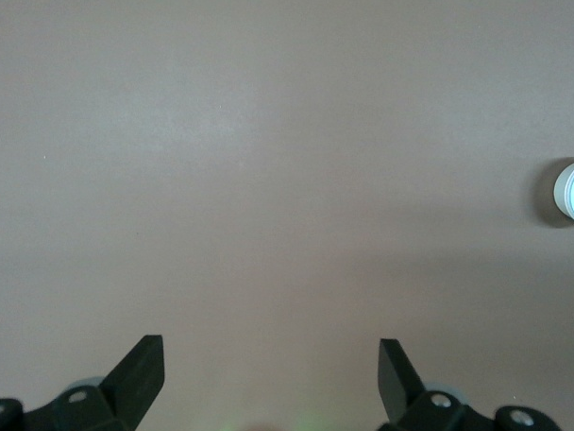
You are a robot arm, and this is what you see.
The depth at the point at (340,367) is 68cm.
The point at (9,362) has a depth from the camera of 72cm.
From the lens, the point at (24,191) is about 67cm away.
From where the picture was taken, the point at (234,275) is about 67cm away.
